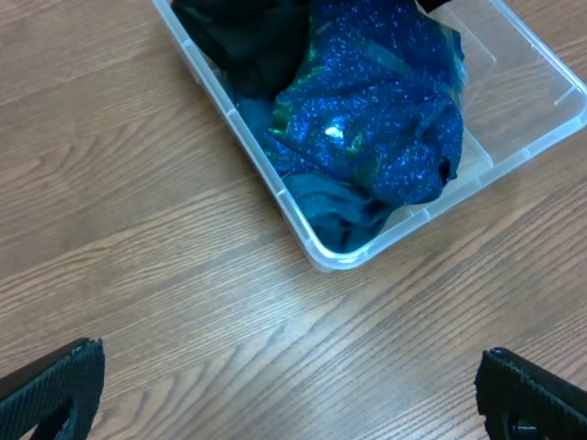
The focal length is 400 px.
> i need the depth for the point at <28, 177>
43.7 cm
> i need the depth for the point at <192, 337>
38.8 cm
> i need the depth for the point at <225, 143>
45.6 cm
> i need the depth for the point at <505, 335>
39.7 cm
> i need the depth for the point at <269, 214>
43.0 cm
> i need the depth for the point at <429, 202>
31.2 cm
